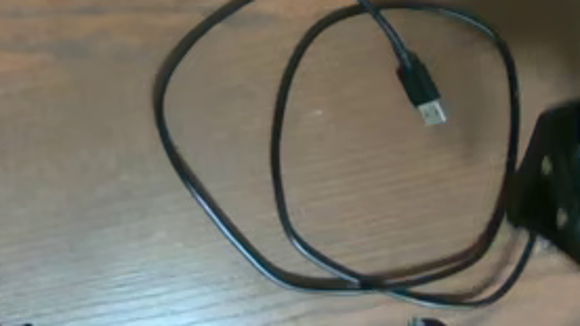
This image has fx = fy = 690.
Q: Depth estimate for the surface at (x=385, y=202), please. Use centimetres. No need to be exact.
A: Approximately 38 centimetres.
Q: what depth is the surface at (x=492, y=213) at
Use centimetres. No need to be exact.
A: Approximately 40 centimetres.
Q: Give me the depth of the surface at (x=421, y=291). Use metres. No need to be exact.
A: Approximately 0.39 metres.
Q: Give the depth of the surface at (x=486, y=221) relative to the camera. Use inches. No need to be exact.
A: Approximately 16 inches.
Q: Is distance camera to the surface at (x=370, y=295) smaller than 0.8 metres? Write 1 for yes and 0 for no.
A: 1
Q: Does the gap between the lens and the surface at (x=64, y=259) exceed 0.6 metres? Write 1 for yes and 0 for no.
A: 0
